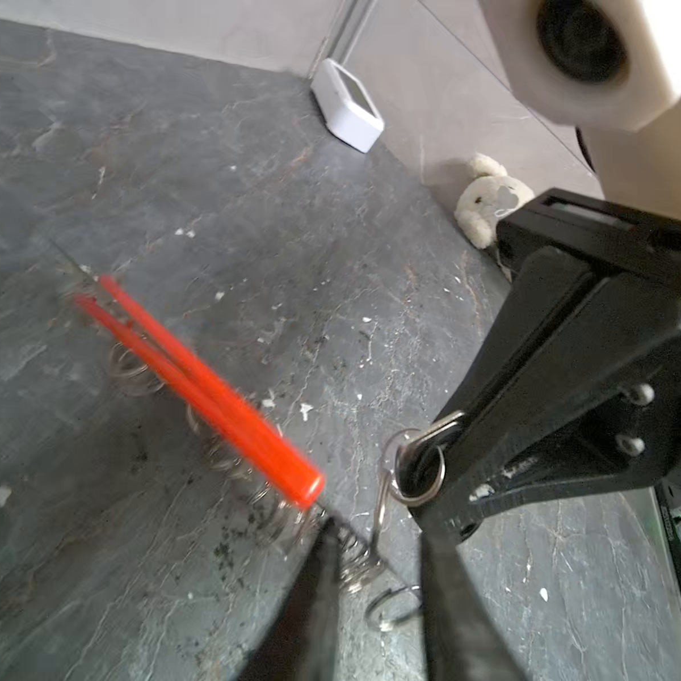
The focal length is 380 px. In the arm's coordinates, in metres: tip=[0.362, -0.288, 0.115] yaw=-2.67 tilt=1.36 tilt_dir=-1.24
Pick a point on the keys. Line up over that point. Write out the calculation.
Keys: pixel (418, 466)
Spot straight below the gripper: (239, 640)
Error right in the image ≈ 0.004 m
Error up in the image ≈ 0.015 m
Image right, in the arm's axes = (cos(yaw), sin(yaw)) = (cos(-2.67), sin(-2.67)) = (-0.891, -0.454)
Image up, in the arm's axes = (-sin(yaw), cos(yaw)) = (0.454, -0.891)
Move = error right * image right + error up * image up = 0.004 * (-0.891, -0.454) + 0.015 * (0.454, -0.891) = (0.003, -0.015) m
Goal = tip + move = (0.362, -0.288) + (0.003, -0.015) = (0.365, -0.303) m
Distance to move = sqrt(0.003^2 + (-0.015)^2) = 0.015 m
Lined up to begin with (within 0.02 m)? 0.015 < 0.02, so yes
